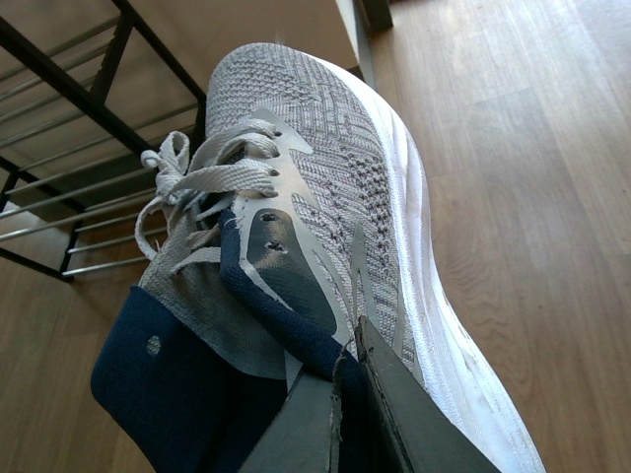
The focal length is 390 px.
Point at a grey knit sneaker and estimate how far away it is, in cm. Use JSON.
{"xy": [312, 232], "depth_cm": 11.0}
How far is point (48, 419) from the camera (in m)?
0.775
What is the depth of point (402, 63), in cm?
83.1
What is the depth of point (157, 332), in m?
0.112
